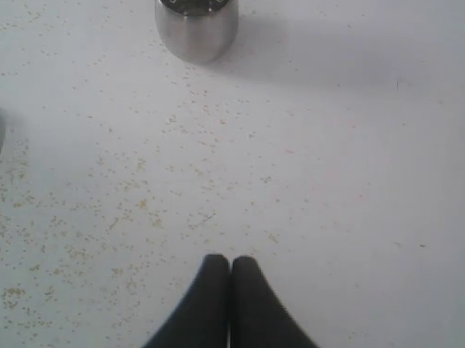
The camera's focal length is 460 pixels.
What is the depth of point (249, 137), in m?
0.430
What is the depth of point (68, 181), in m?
0.411
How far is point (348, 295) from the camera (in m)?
0.383
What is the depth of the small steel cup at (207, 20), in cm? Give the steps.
Real size ≈ 7.4 cm
Edges: (156, 20), (238, 20)
Size in pixels = 238 - 156 = 82 px
Depth = focal length * real size / size in pixels = 460 * 7.4 / 82 = 41.5 cm
